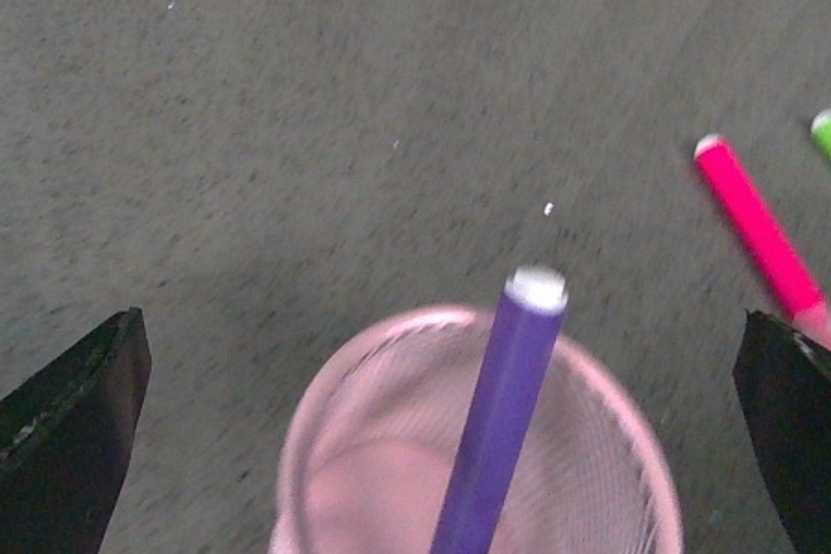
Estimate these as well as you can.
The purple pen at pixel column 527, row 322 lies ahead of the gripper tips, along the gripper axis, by 4.9 cm.
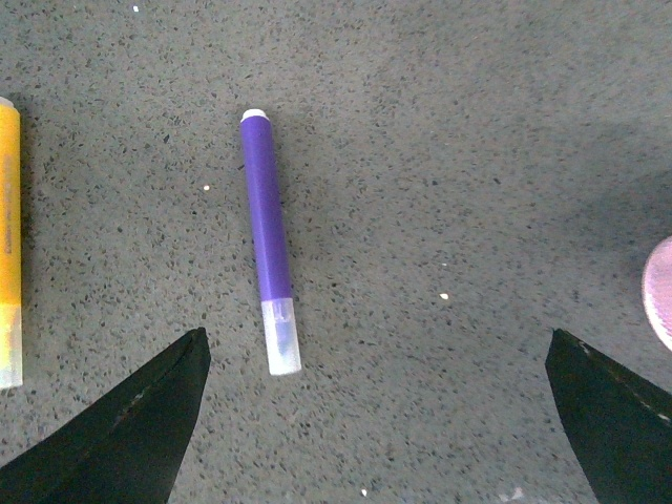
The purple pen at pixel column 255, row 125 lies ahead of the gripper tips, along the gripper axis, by 13.7 cm.
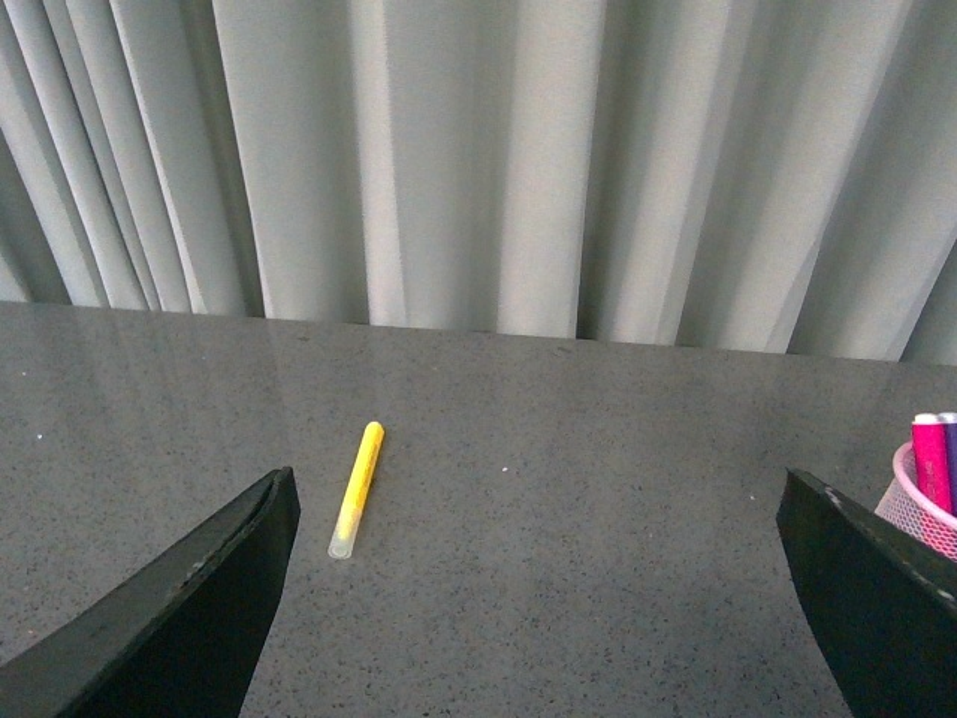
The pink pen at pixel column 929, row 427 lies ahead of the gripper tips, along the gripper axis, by 20.4 cm.
